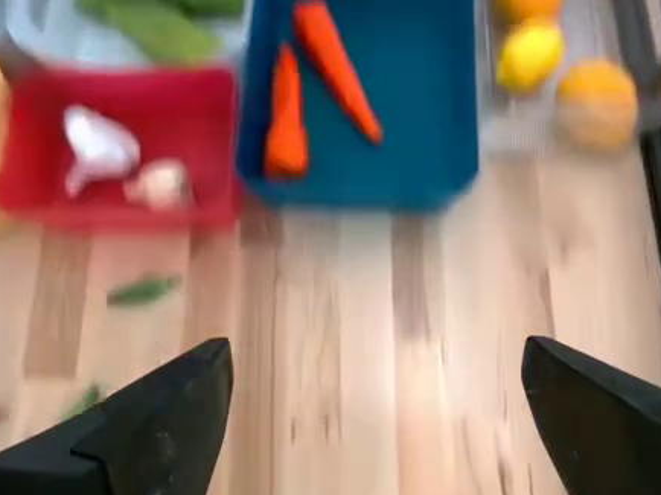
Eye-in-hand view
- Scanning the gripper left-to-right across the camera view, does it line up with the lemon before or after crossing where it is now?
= after
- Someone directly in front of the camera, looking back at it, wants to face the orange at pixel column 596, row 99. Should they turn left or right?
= left
